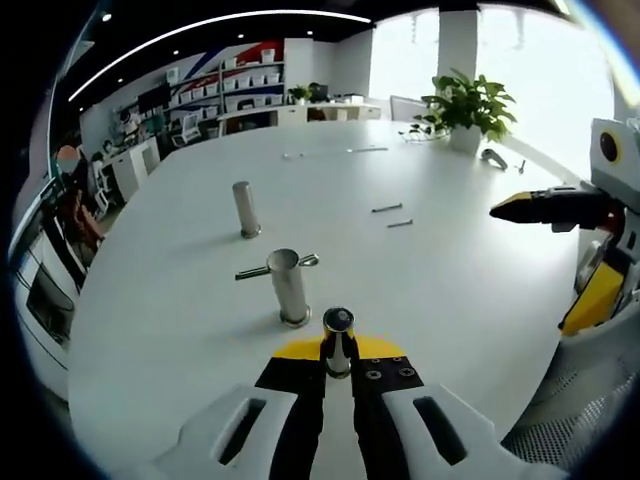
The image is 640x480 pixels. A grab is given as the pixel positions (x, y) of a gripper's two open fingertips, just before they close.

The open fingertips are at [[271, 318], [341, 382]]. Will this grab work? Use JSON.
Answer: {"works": false, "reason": "finger_hits_object"}

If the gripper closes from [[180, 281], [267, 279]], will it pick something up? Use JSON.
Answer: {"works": false, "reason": "finger_hits_object"}

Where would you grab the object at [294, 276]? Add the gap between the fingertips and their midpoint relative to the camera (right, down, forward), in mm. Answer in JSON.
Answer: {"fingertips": [[229, 294], [340, 291]], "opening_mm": 79, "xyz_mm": [-36, 33, 138]}

